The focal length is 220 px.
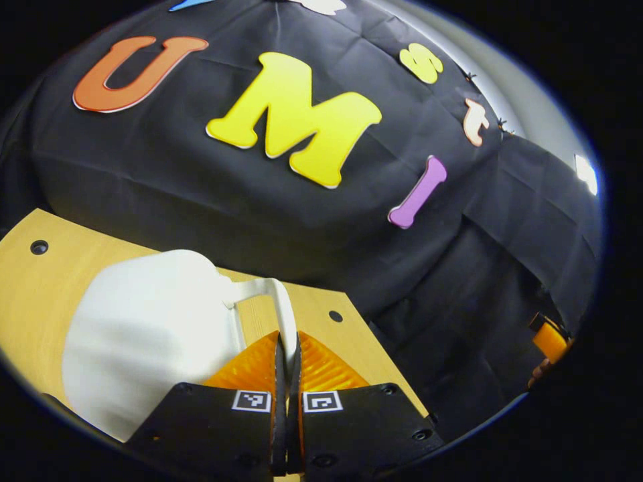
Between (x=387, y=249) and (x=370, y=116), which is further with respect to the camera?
(x=387, y=249)

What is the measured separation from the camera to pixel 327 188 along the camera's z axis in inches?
20.79

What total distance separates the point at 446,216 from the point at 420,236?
155mm

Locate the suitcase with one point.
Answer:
[153, 335]

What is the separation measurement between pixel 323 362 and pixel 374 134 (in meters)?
0.580

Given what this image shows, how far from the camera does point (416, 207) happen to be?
68.8cm

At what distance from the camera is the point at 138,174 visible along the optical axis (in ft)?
1.006

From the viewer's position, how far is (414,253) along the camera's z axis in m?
0.770

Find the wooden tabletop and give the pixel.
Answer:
(26, 288)

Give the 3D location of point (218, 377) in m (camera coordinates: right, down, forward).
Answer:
(-0.045, 0.073, 0.073)

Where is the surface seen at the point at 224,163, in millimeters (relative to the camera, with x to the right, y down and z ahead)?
(-197, -188, 386)

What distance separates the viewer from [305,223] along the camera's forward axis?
0.555m

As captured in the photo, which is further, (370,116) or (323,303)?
(323,303)

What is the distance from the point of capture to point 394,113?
0.487 m

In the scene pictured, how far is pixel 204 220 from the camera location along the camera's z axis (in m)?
0.433

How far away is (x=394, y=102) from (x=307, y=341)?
66.4 cm

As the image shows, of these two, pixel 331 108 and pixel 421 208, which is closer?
pixel 331 108

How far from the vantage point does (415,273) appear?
2.626ft

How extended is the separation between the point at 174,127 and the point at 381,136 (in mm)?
507
